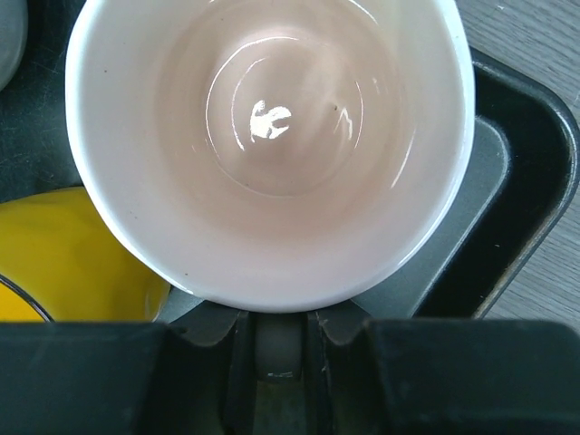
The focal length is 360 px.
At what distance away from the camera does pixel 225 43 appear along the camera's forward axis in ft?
0.386

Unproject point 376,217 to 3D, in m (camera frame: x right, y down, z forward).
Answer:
(0.025, -0.001, 0.099)

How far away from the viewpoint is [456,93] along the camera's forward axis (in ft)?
0.255

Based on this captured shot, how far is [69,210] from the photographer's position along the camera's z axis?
14.3 centimetres

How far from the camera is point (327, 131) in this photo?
0.129 meters

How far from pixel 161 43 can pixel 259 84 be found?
0.042 metres

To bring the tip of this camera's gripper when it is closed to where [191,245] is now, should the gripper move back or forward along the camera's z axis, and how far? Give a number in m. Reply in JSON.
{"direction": "back", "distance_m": 0.050}

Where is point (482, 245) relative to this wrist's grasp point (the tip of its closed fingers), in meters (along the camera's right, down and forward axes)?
(0.094, -0.007, 0.014)

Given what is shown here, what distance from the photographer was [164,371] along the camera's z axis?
36mm

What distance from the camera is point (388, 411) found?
3.0 cm

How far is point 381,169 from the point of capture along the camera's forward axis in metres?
0.105

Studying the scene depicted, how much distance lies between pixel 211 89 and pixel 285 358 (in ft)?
0.301

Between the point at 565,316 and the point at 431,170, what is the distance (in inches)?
6.22

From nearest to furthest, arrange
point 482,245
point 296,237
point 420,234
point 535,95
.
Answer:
point 420,234 < point 296,237 < point 535,95 < point 482,245

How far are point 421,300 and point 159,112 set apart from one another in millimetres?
152

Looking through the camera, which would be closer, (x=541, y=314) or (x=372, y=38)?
(x=372, y=38)

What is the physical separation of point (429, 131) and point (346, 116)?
0.043 metres

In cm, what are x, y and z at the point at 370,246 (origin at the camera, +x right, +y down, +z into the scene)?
(2.2, 0.6, 9.4)

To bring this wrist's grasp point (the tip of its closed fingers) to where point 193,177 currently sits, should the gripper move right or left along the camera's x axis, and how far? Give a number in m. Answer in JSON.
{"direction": "left", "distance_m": 0.028}

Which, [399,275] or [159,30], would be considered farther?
[399,275]

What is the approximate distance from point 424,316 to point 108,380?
0.585 feet

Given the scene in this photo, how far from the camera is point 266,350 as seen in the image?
0.313ft

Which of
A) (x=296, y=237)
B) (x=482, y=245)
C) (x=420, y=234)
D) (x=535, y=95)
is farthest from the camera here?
(x=482, y=245)

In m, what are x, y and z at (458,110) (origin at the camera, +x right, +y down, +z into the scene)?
(0.038, -0.025, 0.079)

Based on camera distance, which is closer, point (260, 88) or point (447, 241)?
point (260, 88)

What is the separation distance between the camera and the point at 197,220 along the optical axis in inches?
4.25

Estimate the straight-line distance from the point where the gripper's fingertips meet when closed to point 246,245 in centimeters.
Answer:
4.4
